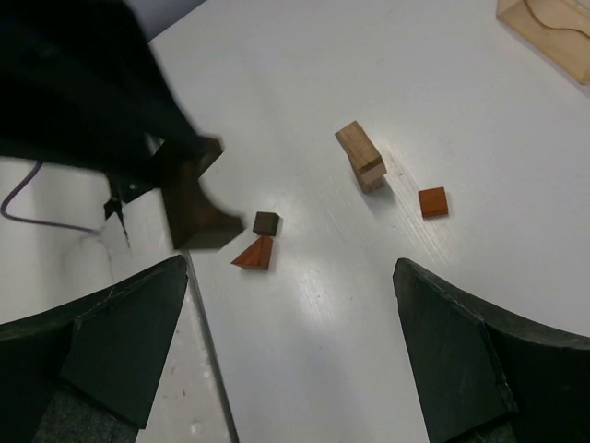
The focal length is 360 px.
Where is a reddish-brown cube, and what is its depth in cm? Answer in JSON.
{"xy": [433, 198], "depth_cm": 42.3}
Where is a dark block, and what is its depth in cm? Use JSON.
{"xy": [267, 221], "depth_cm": 49.4}
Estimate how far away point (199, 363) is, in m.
0.48
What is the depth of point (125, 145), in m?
0.17
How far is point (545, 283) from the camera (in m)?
0.37
